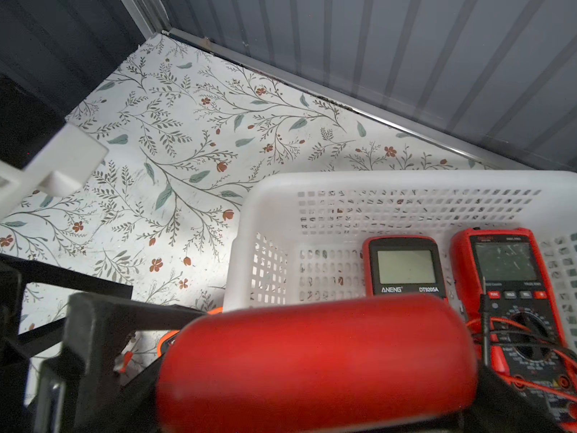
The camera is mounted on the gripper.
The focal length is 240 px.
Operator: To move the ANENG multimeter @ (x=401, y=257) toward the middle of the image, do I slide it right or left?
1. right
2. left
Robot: 2
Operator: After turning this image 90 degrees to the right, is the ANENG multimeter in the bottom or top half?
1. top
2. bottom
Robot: 2
